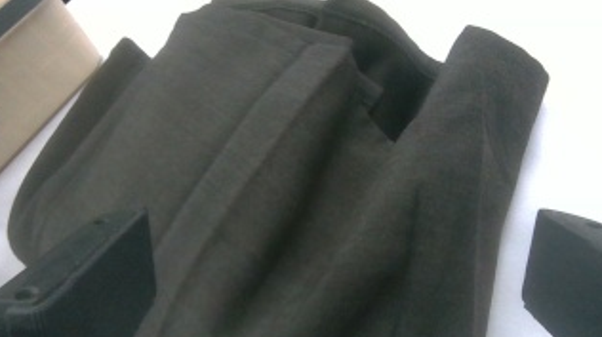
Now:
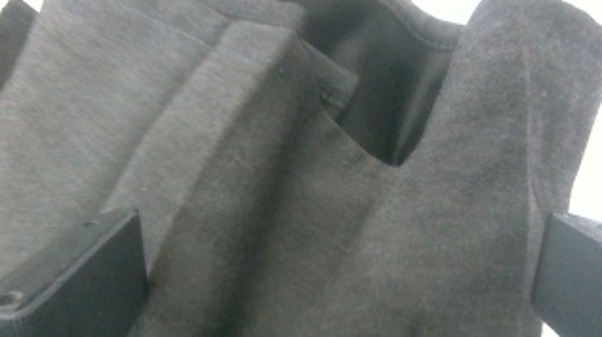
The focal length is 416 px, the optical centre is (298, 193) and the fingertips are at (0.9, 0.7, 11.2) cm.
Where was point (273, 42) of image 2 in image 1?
[336, 54]
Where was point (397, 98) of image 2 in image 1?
[406, 108]
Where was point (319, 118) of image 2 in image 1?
[357, 109]
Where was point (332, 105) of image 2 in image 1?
[365, 104]
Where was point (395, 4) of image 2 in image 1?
[407, 48]
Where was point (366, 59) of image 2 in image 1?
[388, 80]
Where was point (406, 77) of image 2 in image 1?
[412, 95]
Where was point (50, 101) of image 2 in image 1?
[191, 85]
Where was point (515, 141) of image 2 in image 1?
[474, 106]
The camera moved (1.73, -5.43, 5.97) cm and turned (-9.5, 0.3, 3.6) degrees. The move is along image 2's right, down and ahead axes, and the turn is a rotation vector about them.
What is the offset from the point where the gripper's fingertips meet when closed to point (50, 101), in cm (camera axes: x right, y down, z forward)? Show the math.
In image 1: (191, 85)
Lens distortion: small
Corrected for the turn = (191, 85) rotated by (9.5, -0.3, -3.6) degrees = (173, 15)
Parallax in x = 173 - 50 = 123 px
Pixels from centre = 173 - 298 = -125 px
Depth = (focal length · move right - pixels from centre · move ahead) / parallax = (416 · 1.73 - (-125) · 5.97) / 123 = (719.68 - (-746.25)) / 123 = 1465.93 / 123 = 11.9 cm
Right of the camera = (x - centre x) · depth / focal length = (50 - 298) · 11.9 / 416 = -7.1 cm
Down from the camera = (y - centre y) · depth / focal length = (101 - 193) · 11.9 / 416 = -2.6 cm
From the fingertips = (right, down, depth) - fingertips = (-7.1, -2.6, 11.9) - (0.9, 0.7, 11.2) = (-8.0, -3.3, 0.7) cm
If I closed now, would that point be between the fingertips? no
